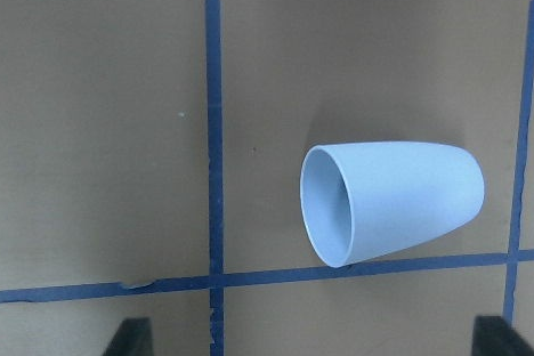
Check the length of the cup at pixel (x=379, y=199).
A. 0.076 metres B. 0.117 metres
B.

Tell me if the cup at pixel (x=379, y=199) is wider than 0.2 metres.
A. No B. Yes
A.

